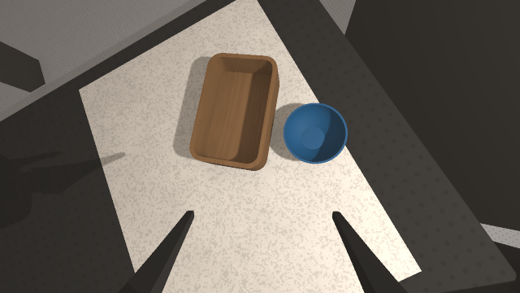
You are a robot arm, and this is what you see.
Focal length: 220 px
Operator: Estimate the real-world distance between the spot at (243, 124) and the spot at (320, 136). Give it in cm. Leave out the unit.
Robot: 14
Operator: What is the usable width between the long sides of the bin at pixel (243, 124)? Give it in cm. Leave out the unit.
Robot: 11
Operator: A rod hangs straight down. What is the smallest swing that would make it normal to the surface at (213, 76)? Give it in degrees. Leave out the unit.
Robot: 89
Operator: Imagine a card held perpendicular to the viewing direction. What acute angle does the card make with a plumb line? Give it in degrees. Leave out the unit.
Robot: 76
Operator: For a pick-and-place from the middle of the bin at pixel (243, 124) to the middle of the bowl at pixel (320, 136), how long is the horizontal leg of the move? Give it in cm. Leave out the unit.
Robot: 14
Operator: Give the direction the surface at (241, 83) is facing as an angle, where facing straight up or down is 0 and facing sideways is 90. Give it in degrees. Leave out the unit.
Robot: 0
